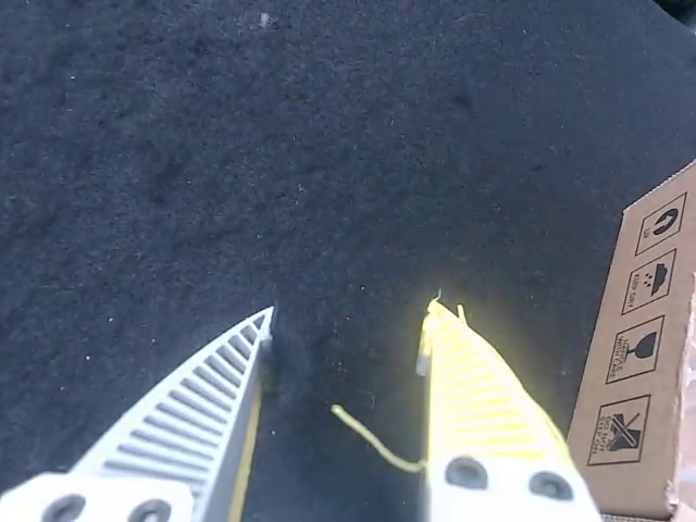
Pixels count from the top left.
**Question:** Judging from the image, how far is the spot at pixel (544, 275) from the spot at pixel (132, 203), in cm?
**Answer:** About 16.8 cm.

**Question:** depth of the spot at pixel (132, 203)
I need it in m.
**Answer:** About 0.181 m.

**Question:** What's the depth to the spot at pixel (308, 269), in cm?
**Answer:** About 18.6 cm.

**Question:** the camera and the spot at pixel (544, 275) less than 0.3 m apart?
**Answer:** Yes.

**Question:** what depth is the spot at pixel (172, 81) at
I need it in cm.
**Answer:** About 20.9 cm.

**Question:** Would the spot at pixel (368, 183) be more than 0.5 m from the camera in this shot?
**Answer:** No.

